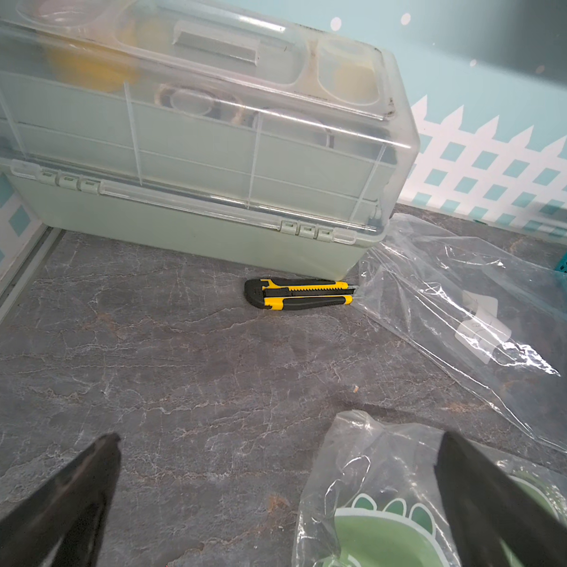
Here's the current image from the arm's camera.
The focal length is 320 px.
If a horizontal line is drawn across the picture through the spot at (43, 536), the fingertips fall above it.
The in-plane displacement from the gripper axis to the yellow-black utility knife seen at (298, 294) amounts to 3 cm right and 12 cm down.
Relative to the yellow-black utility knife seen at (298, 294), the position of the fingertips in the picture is lower.
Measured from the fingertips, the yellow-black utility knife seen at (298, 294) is 31 cm away.
